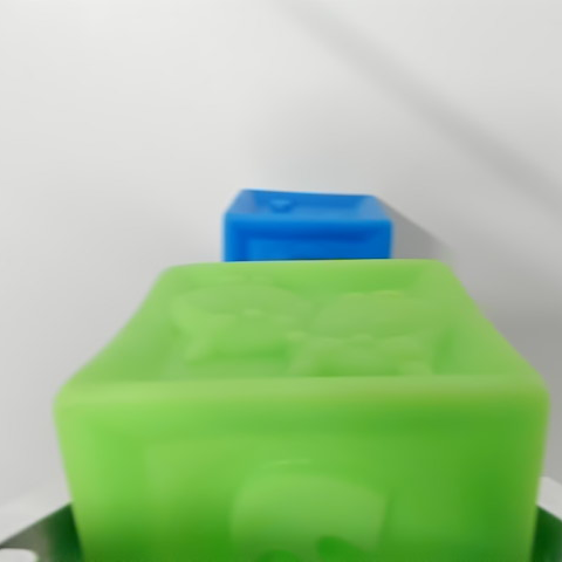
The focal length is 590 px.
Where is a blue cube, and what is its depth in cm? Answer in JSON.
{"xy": [269, 225], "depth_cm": 18.2}
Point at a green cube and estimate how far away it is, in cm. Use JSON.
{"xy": [282, 410], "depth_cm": 7.3}
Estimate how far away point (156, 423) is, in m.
0.074
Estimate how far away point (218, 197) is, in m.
0.229
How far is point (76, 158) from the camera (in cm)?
22.5
